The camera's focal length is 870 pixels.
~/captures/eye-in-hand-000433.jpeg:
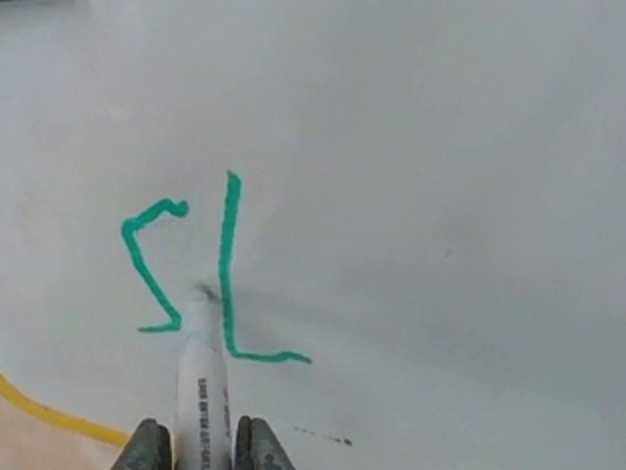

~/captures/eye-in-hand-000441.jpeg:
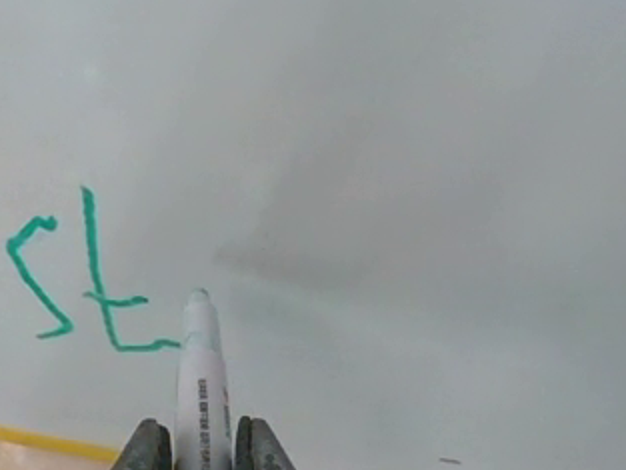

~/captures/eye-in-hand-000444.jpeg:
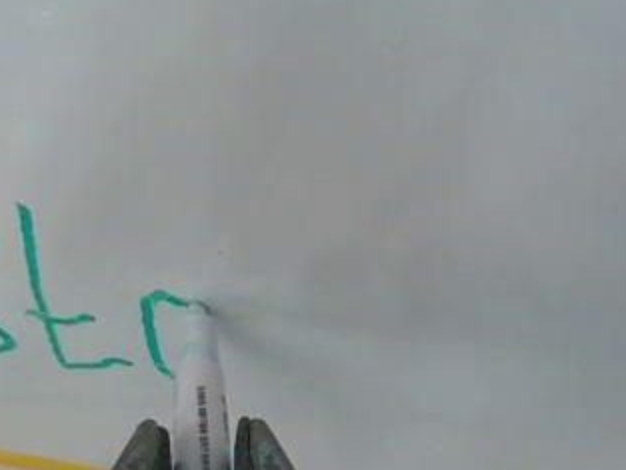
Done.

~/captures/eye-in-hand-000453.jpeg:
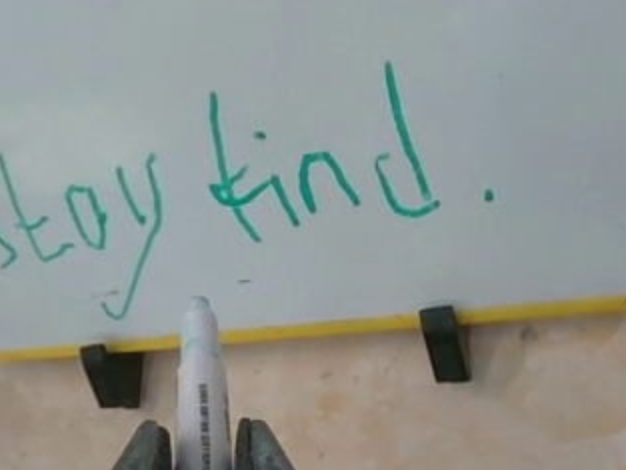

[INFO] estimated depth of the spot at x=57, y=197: 36.7 cm
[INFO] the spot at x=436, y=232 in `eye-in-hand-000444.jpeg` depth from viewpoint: 17.7 cm
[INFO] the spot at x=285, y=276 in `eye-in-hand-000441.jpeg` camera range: 21.2 cm
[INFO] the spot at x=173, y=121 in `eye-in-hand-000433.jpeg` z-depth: 17.6 cm
